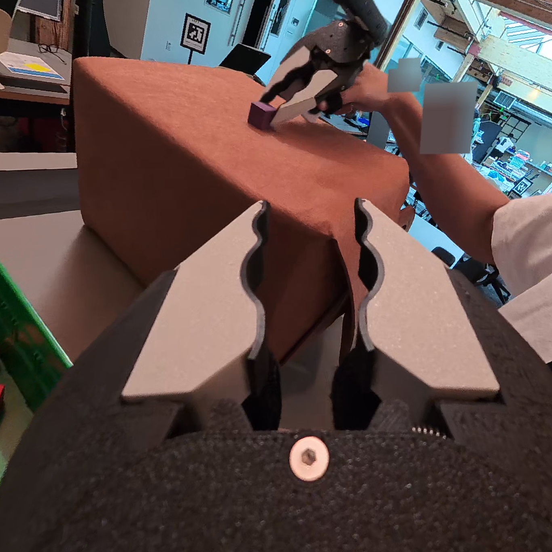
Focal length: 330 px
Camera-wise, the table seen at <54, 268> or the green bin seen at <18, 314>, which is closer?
the green bin
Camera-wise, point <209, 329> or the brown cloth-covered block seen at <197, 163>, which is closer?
point <209, 329>
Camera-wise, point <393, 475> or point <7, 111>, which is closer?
point <393, 475>
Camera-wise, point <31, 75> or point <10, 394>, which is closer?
point <10, 394>
